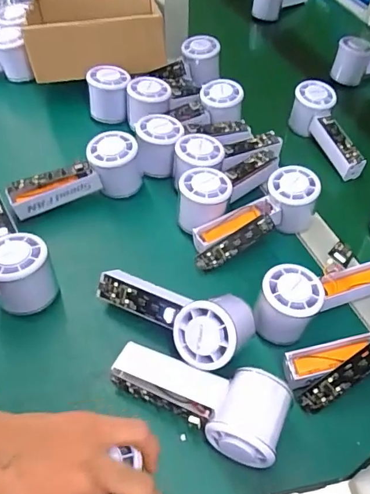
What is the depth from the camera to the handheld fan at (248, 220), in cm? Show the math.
Edge pixels: (193, 241), (320, 187)
Actual size parallel to the image plane ≈ 15.5 cm
Size in pixels = √((320 - 193)² + (241 - 187)²) = 138 px
Focal length ≈ 460 px
Depth = focal length × actual size / size in pixels = 460 × 15.5 / 138 = 51.7 cm
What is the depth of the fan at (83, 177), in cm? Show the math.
Edge pixels: (6, 189), (138, 160)
Actual size parallel to the image plane ≈ 15.5 cm
Size in pixels = √((138 - 6)² + (189 - 160)²) = 135 px
Depth = focal length × actual size / size in pixels = 460 × 15.5 / 135 = 52.8 cm
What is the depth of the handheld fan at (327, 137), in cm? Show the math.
Edge pixels: (300, 82), (345, 181)
Actual size parallel to the image plane ≈ 15.1 cm
Size in pixels = √((345 - 300)² + (181 - 82)²) = 109 px
Depth = focal length × actual size / size in pixels = 460 × 15.1 / 109 = 63.7 cm
